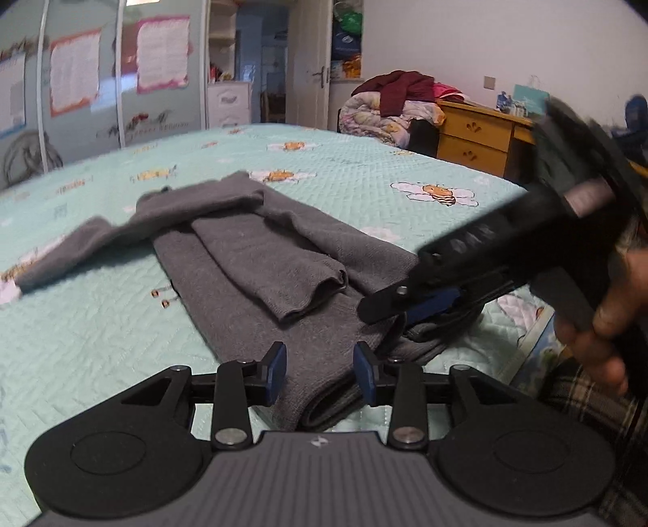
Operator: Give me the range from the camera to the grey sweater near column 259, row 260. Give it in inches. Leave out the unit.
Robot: 10.4
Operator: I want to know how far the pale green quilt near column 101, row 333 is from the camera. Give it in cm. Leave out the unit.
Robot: 20.6
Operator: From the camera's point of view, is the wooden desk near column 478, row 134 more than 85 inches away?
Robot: no
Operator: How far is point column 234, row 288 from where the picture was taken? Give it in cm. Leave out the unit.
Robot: 24.4
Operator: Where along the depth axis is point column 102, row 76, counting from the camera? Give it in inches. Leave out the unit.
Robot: 53.8
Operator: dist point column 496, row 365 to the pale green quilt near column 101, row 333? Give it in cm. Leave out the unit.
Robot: 32.1
